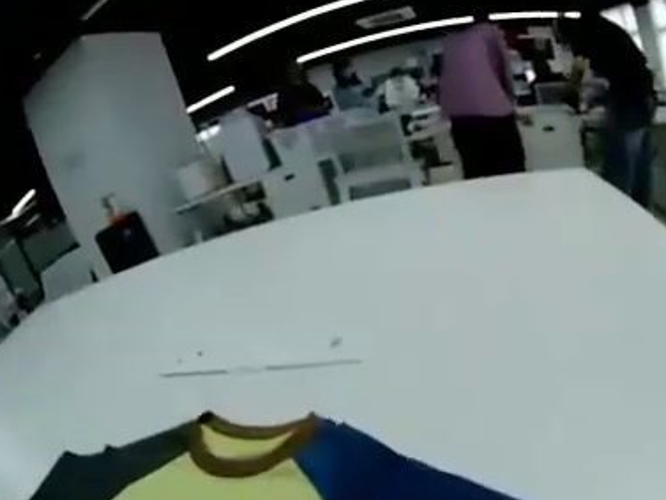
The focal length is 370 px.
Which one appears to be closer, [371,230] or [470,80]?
[371,230]

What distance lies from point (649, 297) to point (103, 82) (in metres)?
3.199

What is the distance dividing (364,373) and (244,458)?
0.449 ft

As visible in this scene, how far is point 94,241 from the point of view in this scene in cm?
258.9

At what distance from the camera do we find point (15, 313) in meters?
3.635

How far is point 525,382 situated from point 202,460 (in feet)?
0.950

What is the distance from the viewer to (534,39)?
379.3 cm

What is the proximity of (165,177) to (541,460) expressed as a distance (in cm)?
304.2

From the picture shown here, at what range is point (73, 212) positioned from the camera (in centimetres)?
257.7

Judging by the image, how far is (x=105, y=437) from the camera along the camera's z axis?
14.02 inches

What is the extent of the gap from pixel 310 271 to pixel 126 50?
3093 mm

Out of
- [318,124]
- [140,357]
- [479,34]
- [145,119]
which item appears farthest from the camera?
[145,119]

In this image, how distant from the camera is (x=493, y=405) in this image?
25.4 cm

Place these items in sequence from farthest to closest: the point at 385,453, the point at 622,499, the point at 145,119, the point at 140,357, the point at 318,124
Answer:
the point at 145,119
the point at 318,124
the point at 140,357
the point at 385,453
the point at 622,499

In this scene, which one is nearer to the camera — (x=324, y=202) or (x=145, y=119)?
(x=324, y=202)

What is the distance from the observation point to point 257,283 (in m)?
0.632

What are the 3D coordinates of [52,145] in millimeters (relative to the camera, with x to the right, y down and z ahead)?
(-2289, -1020, 2410)

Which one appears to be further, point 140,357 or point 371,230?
point 371,230

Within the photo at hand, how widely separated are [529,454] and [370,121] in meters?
2.088

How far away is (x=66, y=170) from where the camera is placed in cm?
246.4

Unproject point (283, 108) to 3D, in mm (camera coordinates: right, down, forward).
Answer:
(-418, -1246, 3089)

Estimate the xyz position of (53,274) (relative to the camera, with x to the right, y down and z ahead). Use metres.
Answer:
(-1.390, 0.041, 1.503)

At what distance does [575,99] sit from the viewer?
157.6 cm
